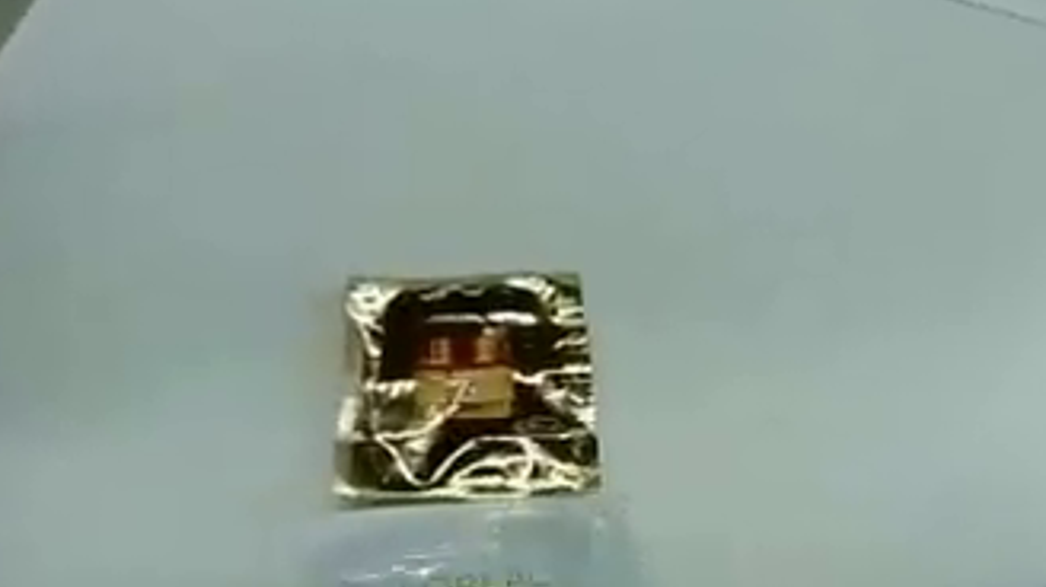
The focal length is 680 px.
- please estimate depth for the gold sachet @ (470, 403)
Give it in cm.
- 16.7 cm
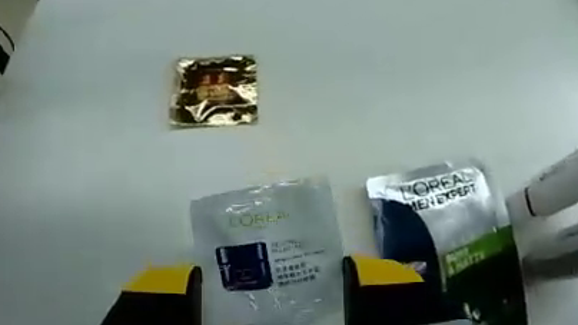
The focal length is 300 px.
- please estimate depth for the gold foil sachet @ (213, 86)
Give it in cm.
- 22.4 cm
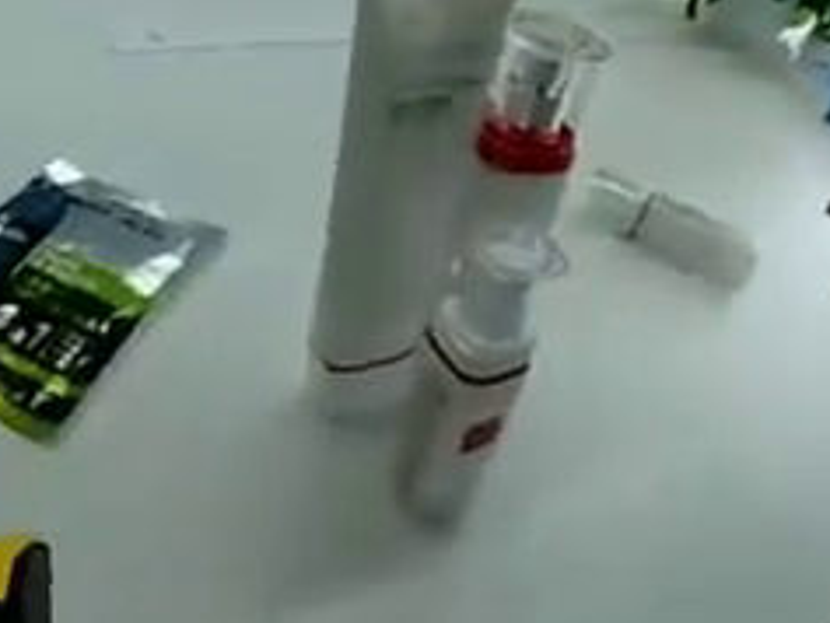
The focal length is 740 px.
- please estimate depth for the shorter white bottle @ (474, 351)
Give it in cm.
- 21.9 cm
